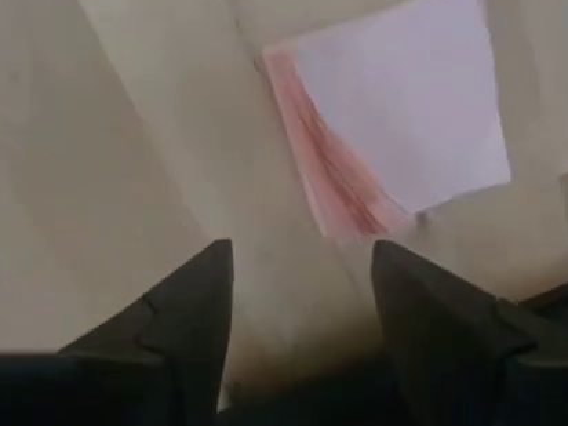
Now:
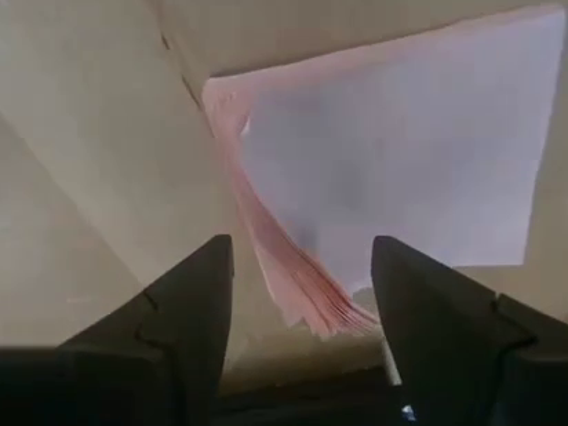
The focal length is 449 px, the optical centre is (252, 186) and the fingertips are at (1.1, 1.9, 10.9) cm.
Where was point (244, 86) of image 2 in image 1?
[289, 50]
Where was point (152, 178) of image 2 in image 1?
[225, 131]
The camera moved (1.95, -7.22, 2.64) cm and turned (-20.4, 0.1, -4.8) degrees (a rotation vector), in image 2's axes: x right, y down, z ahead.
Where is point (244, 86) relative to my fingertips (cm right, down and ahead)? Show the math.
Match in image 1: (289, 50)
Lens distortion: small
Corrected for the turn = (289, 50) rotated by (20.4, -0.1, 4.8) degrees = (317, -150)
Shift in y = -150 − 86 = -236 px
Pixels from centre = -150 − 186 = -336 px
Depth = (focal length × move down − pixels from centre × move ahead) ÷ shift = (449 × (-7.22) − (-336) × 2.64) ÷ (-236) = (-3241.78 − (-887.04)) ÷ (-236) = -2354.74 ÷ (-236) = 10.0 cm
Right of the camera = (x − centre x) × depth ÷ focal length = (244 − 252) × 10.0 ÷ 449 = -0.2 cm
Down from the camera = (y − centre y) × depth ÷ focal length = (86 − 186) × 10.0 ÷ 449 = -2.2 cm
Offset = (right, down, depth) − fingertips = (-0.2, -2.2, 10.0) − (1.1, 1.9, 10.9) = (-1.3, -4.1, -0.9) cm
Would closing now pinch that exact spot? no
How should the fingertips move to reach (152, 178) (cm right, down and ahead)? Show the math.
Match in image 1: (225, 131)
Lens distortion: small
Corrected for the turn = (225, 131) rotated by (20.4, -0.1, 4.8) degrees = (234, -49)
Shift in y = -49 − 178 = -227 px
Pixels from centre = -49 − 186 = -235 px
Depth = (focal length × move down − pixels from centre × move ahead) ÷ shift = (449 × (-7.22) − (-235) × 2.64) ÷ (-227) = (-3241.78 − (-620.4)) ÷ (-227) = -2621.38 ÷ (-227) = 11.5 cm
Right of the camera = (x − centre x) × depth ÷ focal length = (152 − 252) × 11.5 ÷ 449 = -2.6 cm
Down from the camera = (y − centre y) × depth ÷ focal length = (178 − 186) × 11.5 ÷ 449 = -0.2 cm
Offset = (right, down, depth) − fingertips = (-2.6, -0.2, 11.5) − (1.1, 1.9, 10.9) = (-3.7, -2.1, 0.6) cm
Would closing now pinch that exact spot? maybe
